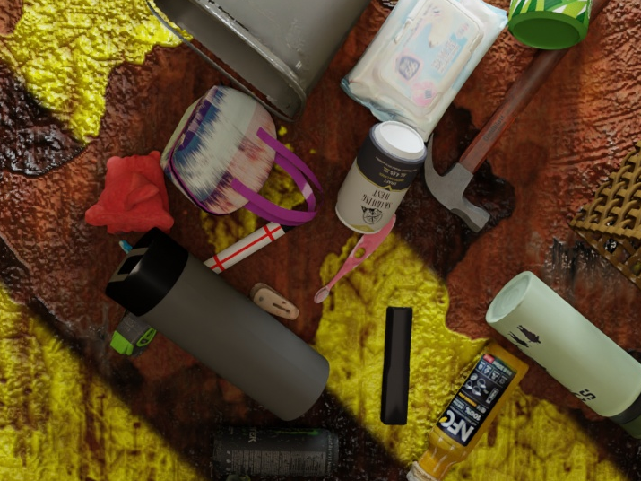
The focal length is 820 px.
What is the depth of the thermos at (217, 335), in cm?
85.2
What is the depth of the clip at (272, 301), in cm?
91.1
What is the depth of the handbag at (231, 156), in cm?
86.9
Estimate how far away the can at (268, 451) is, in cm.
92.1
